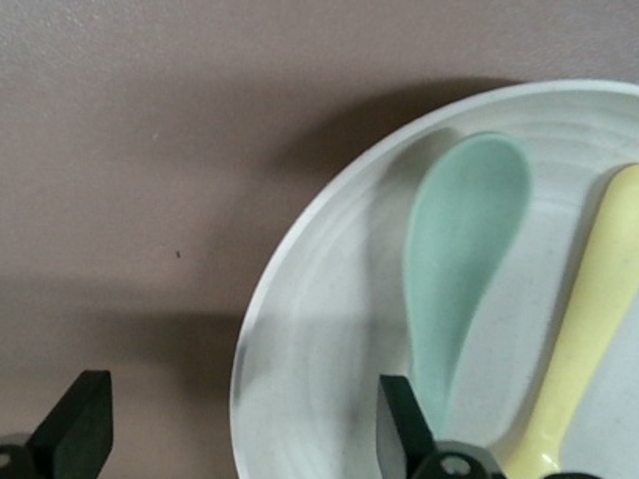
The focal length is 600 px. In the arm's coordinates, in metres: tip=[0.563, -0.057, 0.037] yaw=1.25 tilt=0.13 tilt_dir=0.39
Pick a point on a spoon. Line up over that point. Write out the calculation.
Spoon: pixel (462, 248)
Spot straight below the gripper: (242, 376)
Gap right in the picture ≈ 0.071 m
Gap up in the picture ≈ 0.037 m
Picture right, in the arm's axes = (cos(yaw), sin(yaw)) = (cos(1.25), sin(1.25)) = (0.315, 0.949)
Picture up, in the arm's axes = (-sin(yaw), cos(yaw)) = (-0.949, 0.315)
Move = gap right × picture right + gap up × picture up = 0.071 × (0.315, 0.949) + 0.037 × (-0.949, 0.315) = (-0.013, 0.079) m
Goal = tip + move = (0.563, -0.057) + (-0.013, 0.079) = (0.550, 0.022) m
Distance to move = √((-0.013)² + 0.079²) = 0.080 m
Lined up before moving (within 0.02 m)? 0.080 ≥ 0.02, so no
